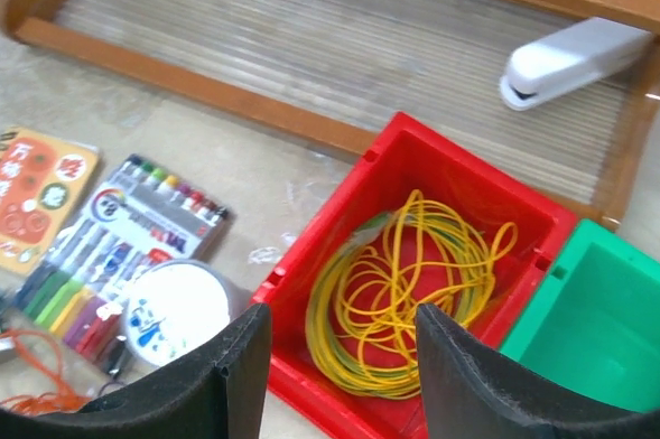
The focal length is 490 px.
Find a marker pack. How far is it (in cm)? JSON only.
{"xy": [148, 221], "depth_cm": 34.9}
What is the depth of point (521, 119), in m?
0.363
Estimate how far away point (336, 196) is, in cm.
27.5
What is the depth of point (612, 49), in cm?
31.5
